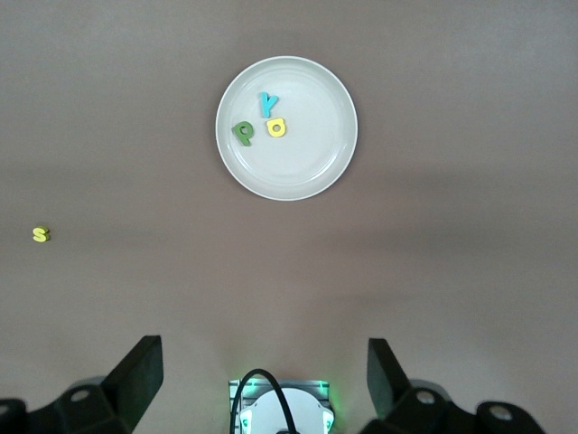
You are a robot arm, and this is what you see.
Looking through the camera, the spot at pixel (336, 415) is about 71.5 centimeters away.
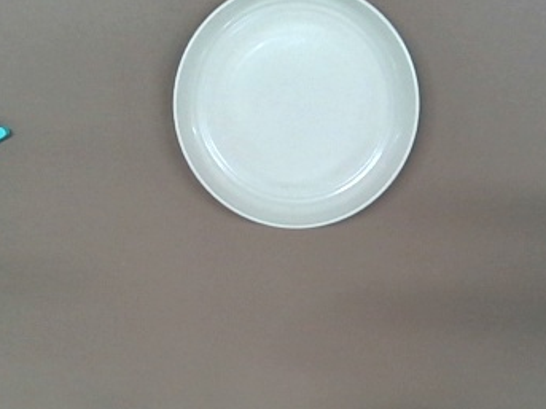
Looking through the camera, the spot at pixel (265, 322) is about 58.1 centimeters away.
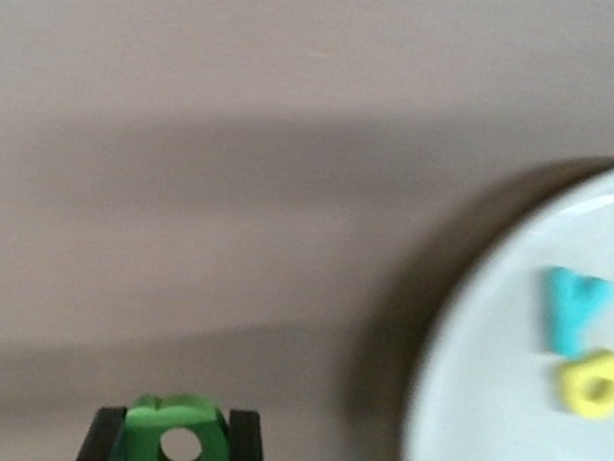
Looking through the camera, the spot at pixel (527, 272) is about 25.4 centimeters away.
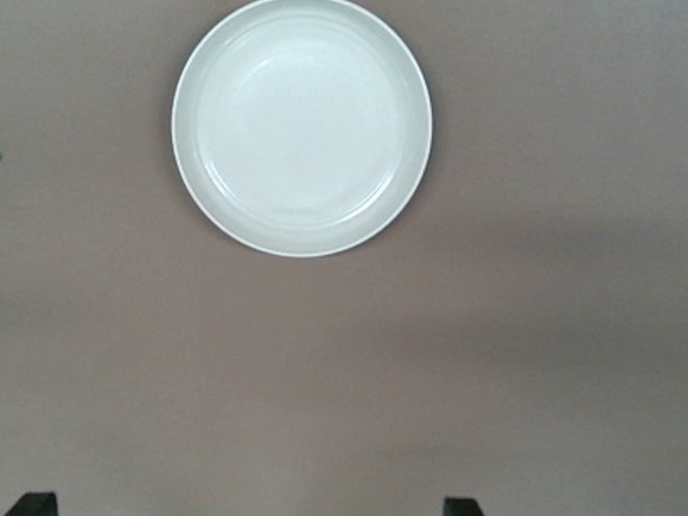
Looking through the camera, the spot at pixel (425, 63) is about 51.1 centimeters away.
